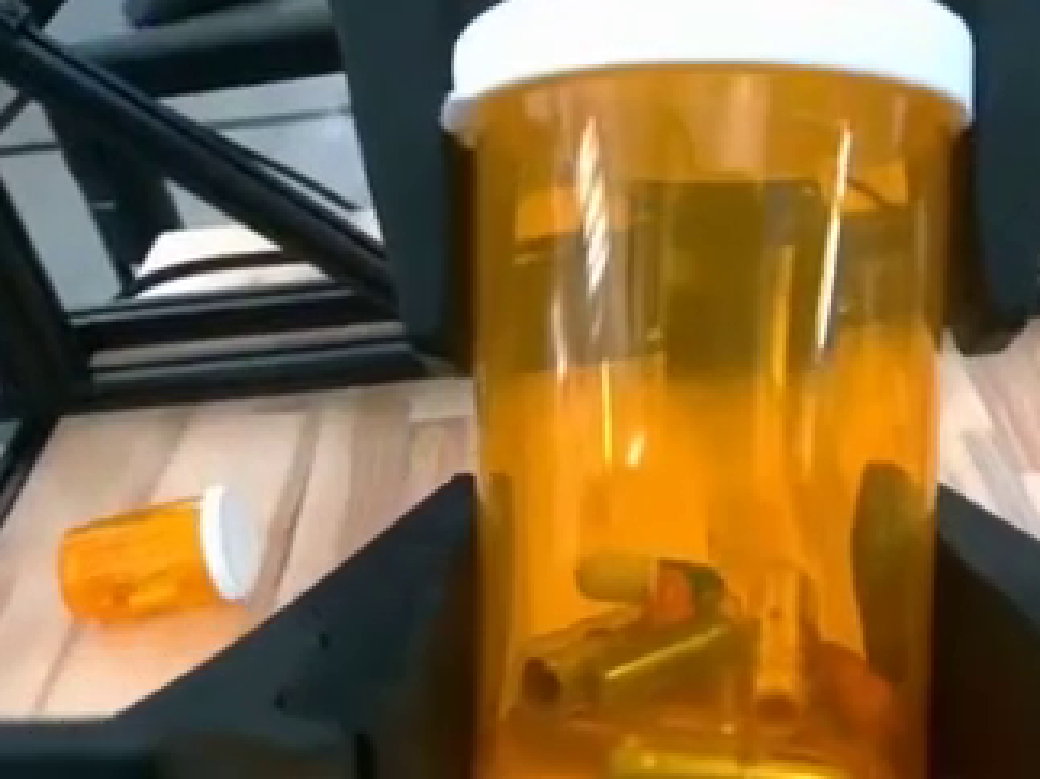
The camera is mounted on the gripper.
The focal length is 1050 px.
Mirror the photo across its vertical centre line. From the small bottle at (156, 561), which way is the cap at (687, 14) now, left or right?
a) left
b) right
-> a) left
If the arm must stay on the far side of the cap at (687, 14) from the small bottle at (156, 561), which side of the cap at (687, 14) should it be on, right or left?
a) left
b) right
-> b) right
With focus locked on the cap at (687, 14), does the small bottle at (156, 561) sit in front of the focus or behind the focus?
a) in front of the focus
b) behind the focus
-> b) behind the focus
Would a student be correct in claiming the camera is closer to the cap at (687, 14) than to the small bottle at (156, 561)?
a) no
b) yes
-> b) yes
